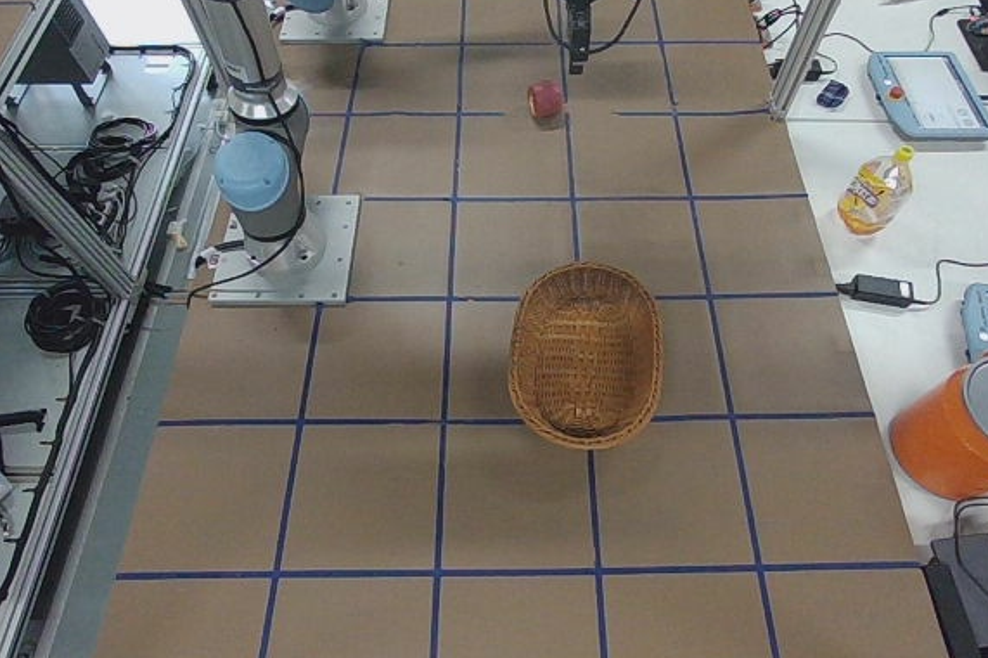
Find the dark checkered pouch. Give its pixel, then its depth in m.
(833, 94), 1.522 m
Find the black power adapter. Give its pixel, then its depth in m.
(897, 293), 1.255 m
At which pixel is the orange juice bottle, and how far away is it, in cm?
(878, 187), 124.4 cm
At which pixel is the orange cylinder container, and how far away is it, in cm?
(978, 426), 91.8 cm
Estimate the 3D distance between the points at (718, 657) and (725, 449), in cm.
30.5
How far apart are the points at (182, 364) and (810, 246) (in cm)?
117.9
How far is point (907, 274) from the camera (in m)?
1.295
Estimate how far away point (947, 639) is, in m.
0.891
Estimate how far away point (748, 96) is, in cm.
144.3
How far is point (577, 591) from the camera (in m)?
0.932
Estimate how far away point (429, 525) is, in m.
0.979
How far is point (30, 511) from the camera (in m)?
1.634
